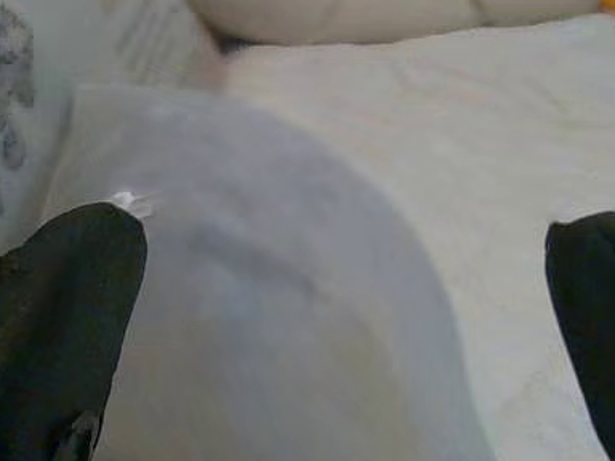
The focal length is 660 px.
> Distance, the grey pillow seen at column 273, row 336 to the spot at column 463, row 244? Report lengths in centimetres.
Close to 36.7 centimetres.
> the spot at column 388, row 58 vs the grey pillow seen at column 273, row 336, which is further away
The spot at column 388, row 58 is deeper.
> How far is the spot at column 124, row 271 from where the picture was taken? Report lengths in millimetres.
The camera is 98 millimetres from the spot at column 124, row 271.
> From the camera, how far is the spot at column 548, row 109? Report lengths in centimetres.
It's 79.7 centimetres away.
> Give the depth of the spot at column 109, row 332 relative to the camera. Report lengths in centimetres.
Maybe 9.1 centimetres.
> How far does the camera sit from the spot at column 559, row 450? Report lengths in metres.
Its depth is about 0.367 metres.
